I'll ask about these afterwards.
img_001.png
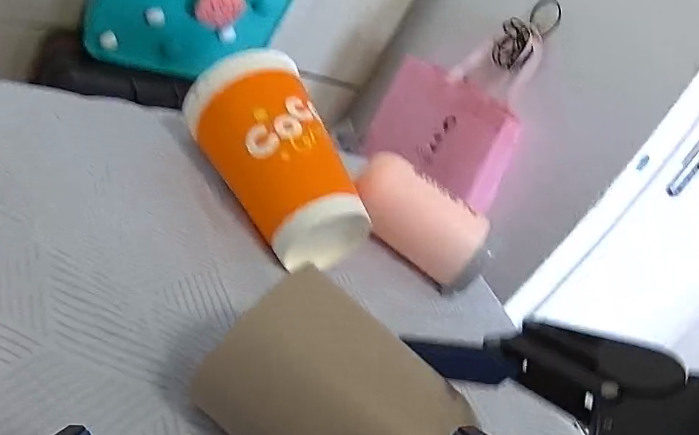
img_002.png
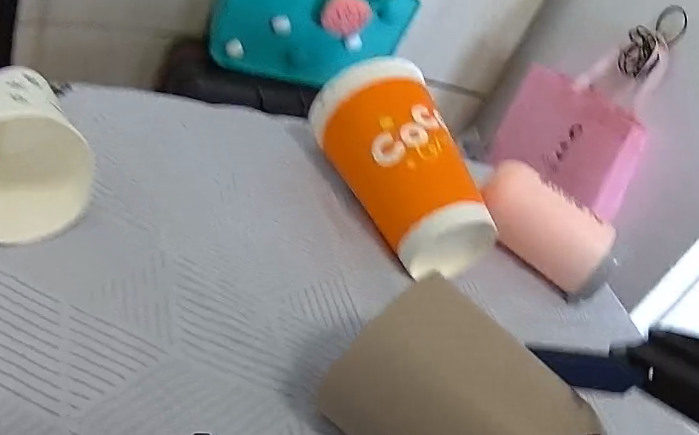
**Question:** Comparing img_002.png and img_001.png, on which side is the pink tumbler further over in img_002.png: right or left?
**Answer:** right

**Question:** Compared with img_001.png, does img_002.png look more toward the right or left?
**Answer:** left

